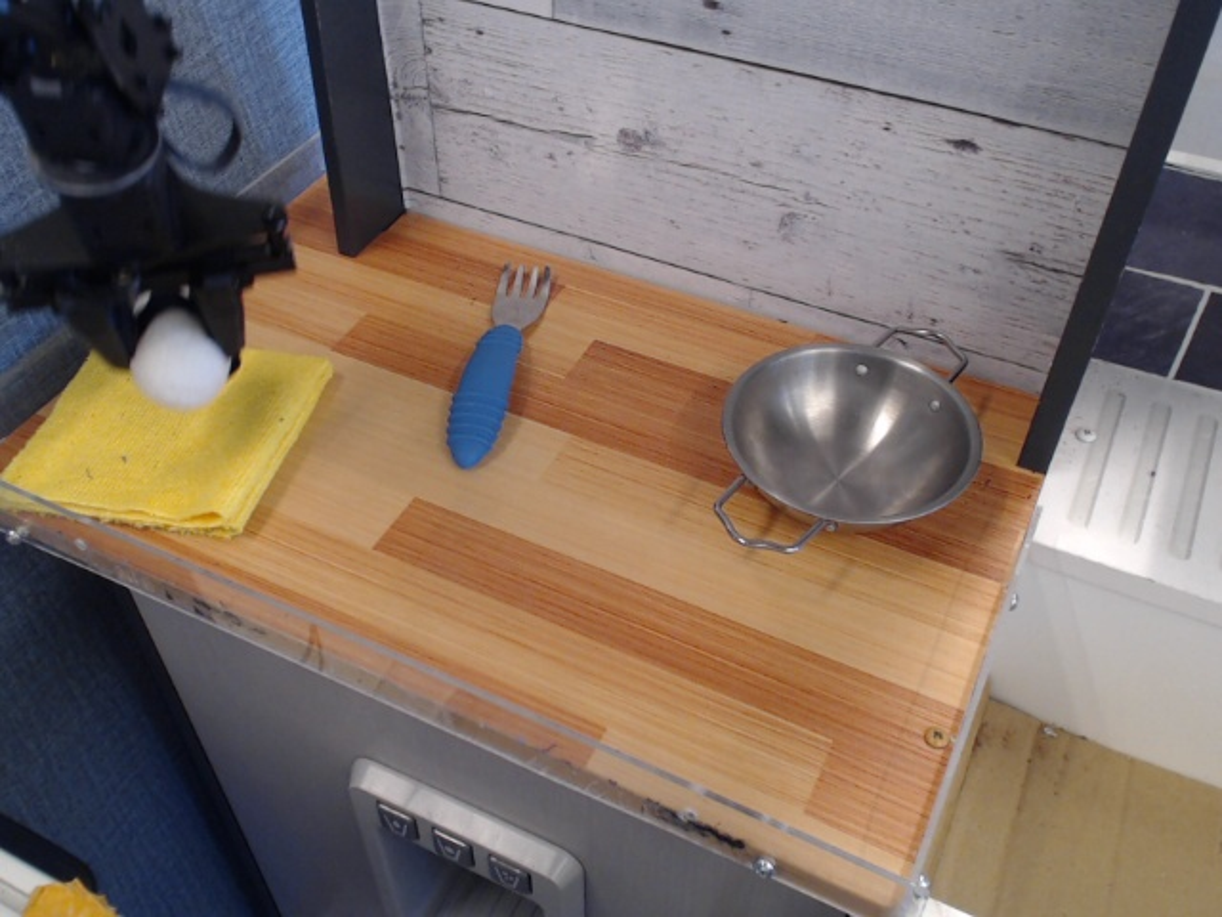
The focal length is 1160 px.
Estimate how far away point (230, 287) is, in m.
0.42
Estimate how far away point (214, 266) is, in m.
0.42
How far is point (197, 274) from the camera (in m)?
0.42
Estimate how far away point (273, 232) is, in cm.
41.1
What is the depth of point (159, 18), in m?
0.36
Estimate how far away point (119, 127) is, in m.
0.35
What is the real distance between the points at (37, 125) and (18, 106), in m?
0.008
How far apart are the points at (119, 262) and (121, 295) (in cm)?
2.8
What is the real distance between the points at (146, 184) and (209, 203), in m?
0.04
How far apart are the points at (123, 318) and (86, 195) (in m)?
0.09
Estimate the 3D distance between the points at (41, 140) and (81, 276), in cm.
6.9
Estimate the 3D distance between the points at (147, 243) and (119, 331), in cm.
5.3
